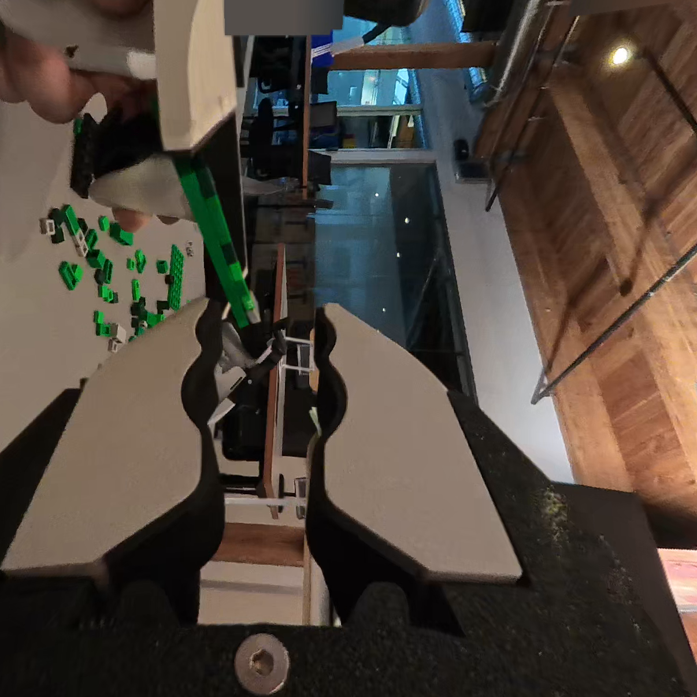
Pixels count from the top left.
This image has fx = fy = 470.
If I'm looking through this camera, how far away is point 429,445?
(1) 9 cm (2) 17 cm
=> 1
Check which of point 227,364 and point 565,323 is farther from the camera.
(1) point 227,364 (2) point 565,323
=> 2
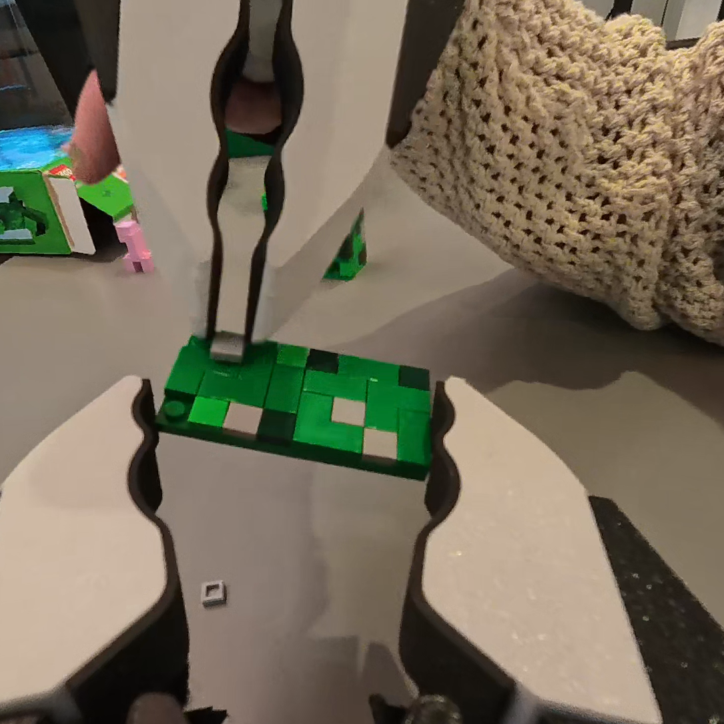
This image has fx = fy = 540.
If I'm looking through this camera, how far away is point 511,657?
(1) 3 cm (2) 6 cm (3) 4 cm
=> 2
Check which of point 708,590 and point 53,350 is farther from the camera.
(1) point 53,350 (2) point 708,590
=> 1
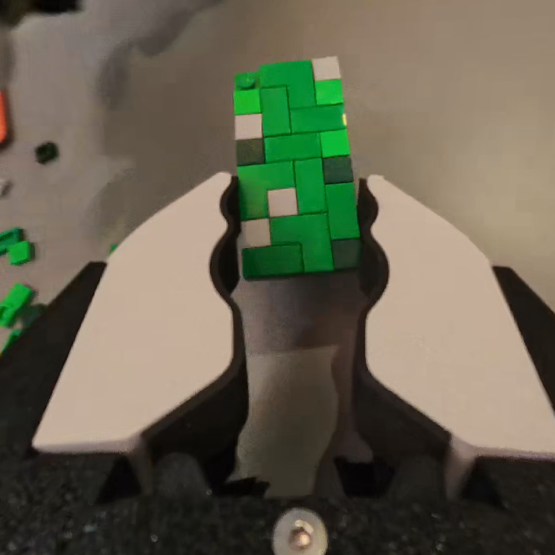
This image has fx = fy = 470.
If I'm looking through this camera, how far away is point 234,545?
(1) 3 cm (2) 5 cm
=> 2
Check which of point 57,539 and point 425,0 is farther from the camera.
(1) point 57,539 (2) point 425,0
=> 2
